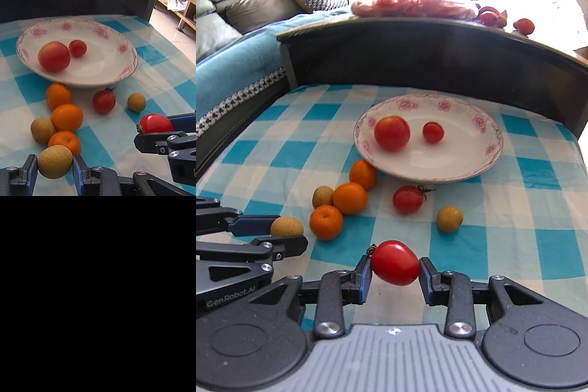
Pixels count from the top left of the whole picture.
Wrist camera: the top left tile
Judge whether the white plate near (120, 68) lies more than 60 centimeters away from the camera. Format: JSON
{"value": false}
The small brown fruit near (55, 165) from the large red fruit near (54, 60), distance, in centimetres? Format: JSON
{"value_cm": 15.9}
Which has the larger distance to the camera, the large red fruit near (54, 60) or the small tomato near (78, 48)? Format: JSON
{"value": "small tomato"}
Check whether the distance from the camera to the stemmed tomato near (104, 101) is below 30 centimeters. Format: JSON
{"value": true}
Let me check the distance from the stemmed tomato near (104, 101) to the small tomato near (78, 48). Answer in centimetres. Format: JSON
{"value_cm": 10.5}
Is the spot at pixel (5, 78) at less than 10 centimeters from the camera? Format: JSON
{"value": false}
I'm trying to figure out how much farther back the spot at pixel (81, 28) is than the small brown fruit near (55, 165). Any idea, in centimetres? Format: JSON
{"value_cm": 22.0}
